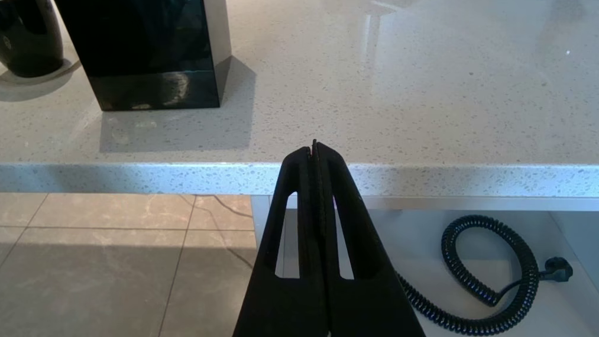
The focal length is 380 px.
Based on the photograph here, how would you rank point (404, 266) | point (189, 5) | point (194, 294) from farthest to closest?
point (194, 294), point (404, 266), point (189, 5)

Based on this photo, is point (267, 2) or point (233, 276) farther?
point (233, 276)

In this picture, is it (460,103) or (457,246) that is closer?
(460,103)

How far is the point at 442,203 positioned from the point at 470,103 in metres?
0.115

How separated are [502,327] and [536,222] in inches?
9.92

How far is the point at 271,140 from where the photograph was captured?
0.349 meters

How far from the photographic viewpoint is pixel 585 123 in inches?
14.49

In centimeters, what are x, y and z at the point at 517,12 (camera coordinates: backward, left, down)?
(-56.1, -31.2, -22.5)

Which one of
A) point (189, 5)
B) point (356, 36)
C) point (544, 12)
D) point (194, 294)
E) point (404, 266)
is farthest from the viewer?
point (194, 294)

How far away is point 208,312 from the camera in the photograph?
1.158m

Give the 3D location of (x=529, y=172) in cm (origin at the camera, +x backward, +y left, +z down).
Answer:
(-32.8, -19.3, 0.3)

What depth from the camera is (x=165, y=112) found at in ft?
1.252

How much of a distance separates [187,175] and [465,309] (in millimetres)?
537

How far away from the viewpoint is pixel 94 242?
133.3cm

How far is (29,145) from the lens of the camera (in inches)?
13.45

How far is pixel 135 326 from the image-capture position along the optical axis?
112.8 cm

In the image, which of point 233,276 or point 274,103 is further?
point 233,276

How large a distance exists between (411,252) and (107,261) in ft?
3.449

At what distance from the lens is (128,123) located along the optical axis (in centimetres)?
36.9

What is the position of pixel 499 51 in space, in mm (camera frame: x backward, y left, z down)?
(-474, -243, -142)

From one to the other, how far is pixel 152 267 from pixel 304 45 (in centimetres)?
104.0

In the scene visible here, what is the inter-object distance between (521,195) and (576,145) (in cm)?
6.5

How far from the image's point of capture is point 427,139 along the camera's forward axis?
1.146 feet
